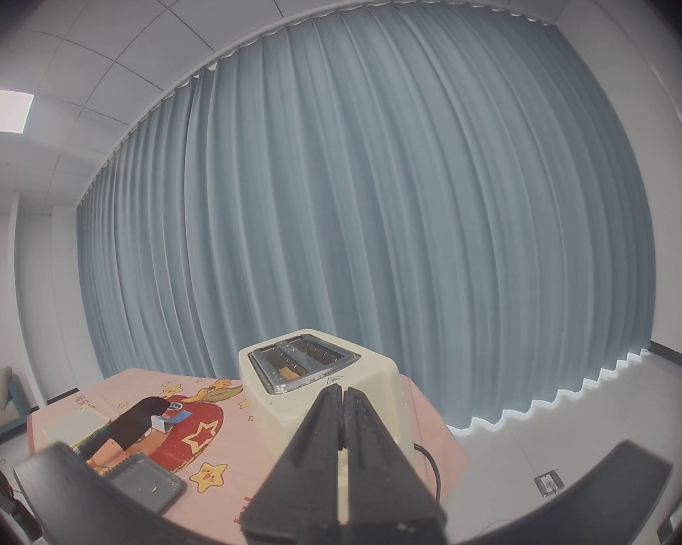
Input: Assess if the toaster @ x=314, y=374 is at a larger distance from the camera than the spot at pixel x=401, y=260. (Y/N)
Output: N
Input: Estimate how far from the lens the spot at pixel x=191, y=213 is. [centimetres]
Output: 104.8
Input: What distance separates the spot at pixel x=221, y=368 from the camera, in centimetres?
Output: 105.4
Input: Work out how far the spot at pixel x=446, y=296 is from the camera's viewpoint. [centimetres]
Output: 84.1
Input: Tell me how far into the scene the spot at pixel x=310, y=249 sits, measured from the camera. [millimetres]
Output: 928
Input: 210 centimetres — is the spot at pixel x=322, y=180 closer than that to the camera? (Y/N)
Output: Y
